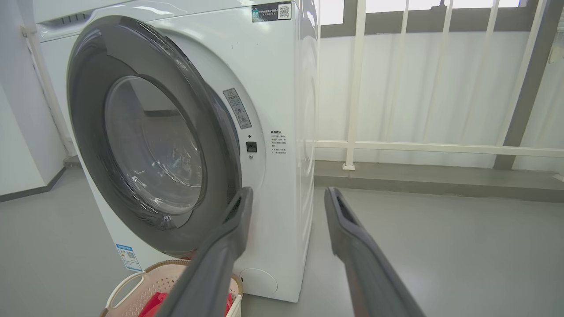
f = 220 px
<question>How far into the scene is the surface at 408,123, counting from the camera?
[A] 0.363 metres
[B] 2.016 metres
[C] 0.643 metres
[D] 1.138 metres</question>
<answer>[D] 1.138 metres</answer>
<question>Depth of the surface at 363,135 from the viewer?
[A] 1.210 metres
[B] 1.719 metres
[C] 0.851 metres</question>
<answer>[A] 1.210 metres</answer>
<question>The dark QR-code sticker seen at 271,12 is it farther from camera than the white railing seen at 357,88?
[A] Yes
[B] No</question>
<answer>[B] No</answer>
